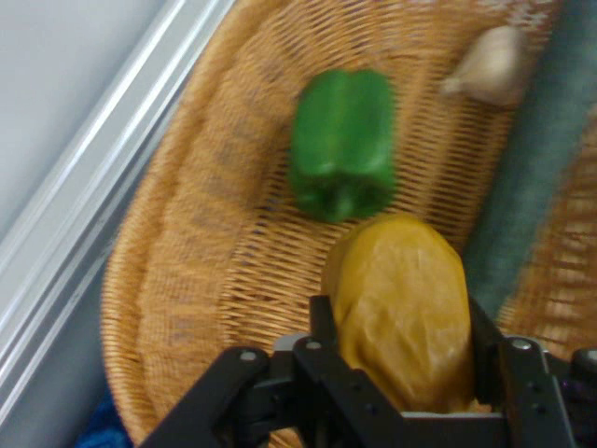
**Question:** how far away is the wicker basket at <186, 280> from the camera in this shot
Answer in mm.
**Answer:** The depth is 345 millimetres.

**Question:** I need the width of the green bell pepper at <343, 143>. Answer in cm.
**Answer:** Looks like 5.8 centimetres.

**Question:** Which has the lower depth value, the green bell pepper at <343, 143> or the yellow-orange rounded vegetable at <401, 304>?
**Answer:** The yellow-orange rounded vegetable sits closer.

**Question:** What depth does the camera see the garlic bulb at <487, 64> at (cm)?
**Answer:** 34.5 centimetres, roughly.

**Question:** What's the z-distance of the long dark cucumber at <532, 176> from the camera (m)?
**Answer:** I'd say 0.289 metres.

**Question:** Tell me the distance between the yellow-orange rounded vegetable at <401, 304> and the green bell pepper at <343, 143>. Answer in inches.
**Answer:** Estimated: 6.6 inches.

